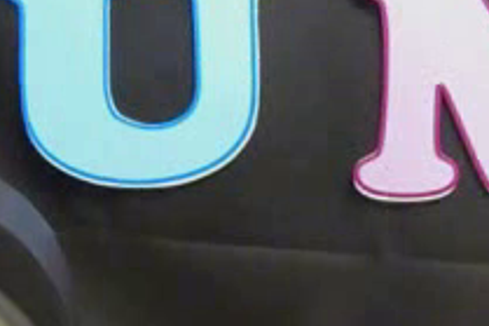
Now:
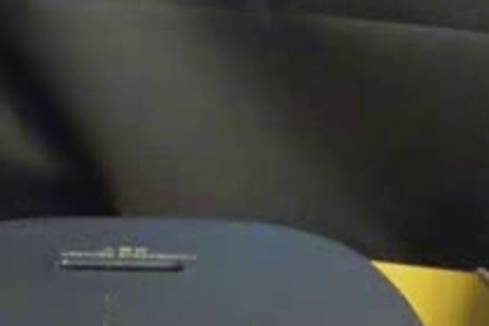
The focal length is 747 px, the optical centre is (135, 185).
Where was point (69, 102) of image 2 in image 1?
out of view
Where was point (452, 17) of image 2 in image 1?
[280, 237]
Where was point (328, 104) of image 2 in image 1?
[161, 317]
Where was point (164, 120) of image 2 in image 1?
out of view
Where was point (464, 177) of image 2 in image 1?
out of view
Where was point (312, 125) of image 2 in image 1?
out of view
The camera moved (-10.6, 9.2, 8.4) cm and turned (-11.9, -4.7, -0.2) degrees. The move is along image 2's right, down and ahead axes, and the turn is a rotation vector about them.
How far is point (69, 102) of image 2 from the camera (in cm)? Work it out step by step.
Same point in image 1: out of view, so can't triangulate
Depth by eye ~ 83.7 cm
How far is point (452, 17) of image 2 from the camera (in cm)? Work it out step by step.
Same point in image 1: (280, 237)
Lens distortion: too large to triangulate
Depth by eye ~ 70.2 cm
